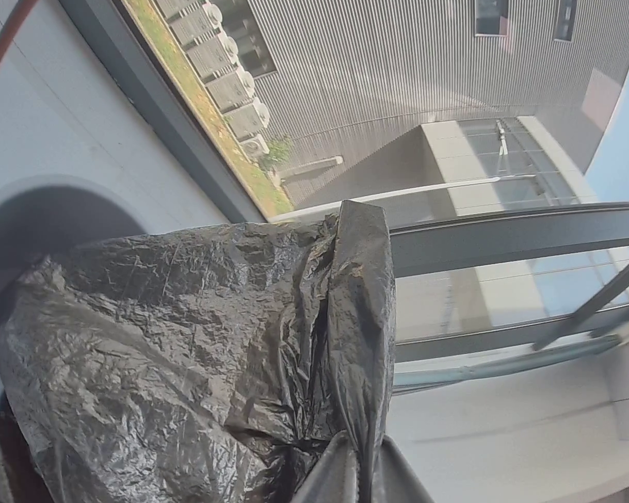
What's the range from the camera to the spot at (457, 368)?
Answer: About 234 cm.
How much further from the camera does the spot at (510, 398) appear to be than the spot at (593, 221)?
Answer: Just about 141 cm.
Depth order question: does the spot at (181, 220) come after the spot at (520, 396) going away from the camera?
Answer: Nope.
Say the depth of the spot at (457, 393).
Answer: Roughly 236 cm.
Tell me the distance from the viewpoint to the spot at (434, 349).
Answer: Somewhere near 192 cm.
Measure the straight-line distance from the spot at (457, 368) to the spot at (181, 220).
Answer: That's roughly 279 cm.
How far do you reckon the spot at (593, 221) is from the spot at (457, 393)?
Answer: About 242 cm apart.
